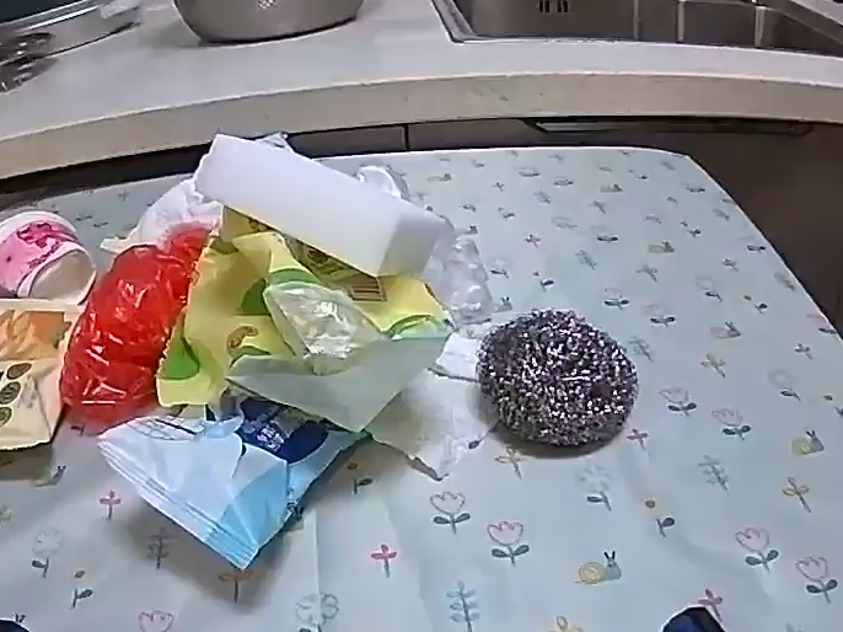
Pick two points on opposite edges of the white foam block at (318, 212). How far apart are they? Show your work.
Physical span ≈ 3.4 cm
Edges: (305, 242), (336, 171)
Span in pixels = sqrt((336 - 305)^2 + (242 - 171)^2) = 77 px
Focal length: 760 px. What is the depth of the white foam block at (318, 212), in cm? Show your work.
Depth = focal length * physical span / span in pixels = 760 * 3.4 / 77 = 33.6 cm
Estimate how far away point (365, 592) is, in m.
0.30
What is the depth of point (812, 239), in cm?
69.5
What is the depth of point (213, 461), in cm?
29.7
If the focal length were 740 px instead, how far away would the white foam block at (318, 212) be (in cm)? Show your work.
Depth = focal length * physical span / span in pixels = 740 * 3.4 / 77 = 32.7 cm
